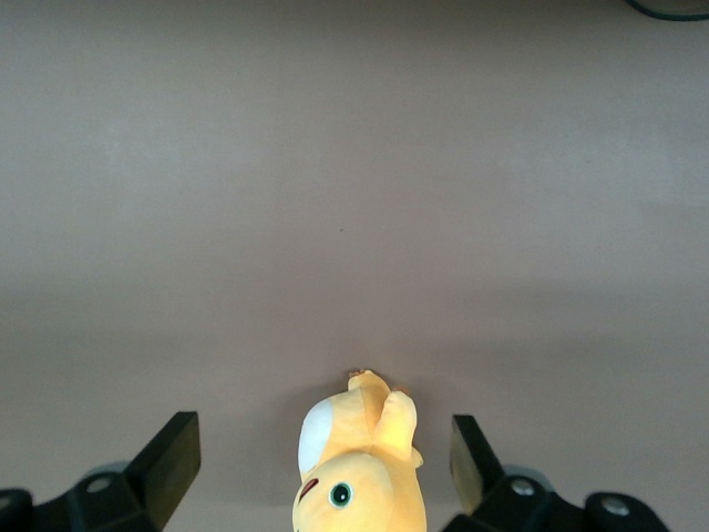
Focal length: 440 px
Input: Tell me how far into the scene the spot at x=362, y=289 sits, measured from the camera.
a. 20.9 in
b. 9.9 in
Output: a
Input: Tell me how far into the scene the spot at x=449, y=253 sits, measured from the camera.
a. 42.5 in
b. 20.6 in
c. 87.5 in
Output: b
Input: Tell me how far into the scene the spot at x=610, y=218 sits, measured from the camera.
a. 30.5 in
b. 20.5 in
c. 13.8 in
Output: b
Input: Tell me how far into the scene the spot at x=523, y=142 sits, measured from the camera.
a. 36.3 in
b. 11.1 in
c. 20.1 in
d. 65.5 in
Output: c
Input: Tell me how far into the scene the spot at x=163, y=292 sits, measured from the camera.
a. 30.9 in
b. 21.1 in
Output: b
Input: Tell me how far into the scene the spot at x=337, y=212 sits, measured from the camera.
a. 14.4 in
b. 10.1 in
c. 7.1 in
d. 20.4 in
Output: d
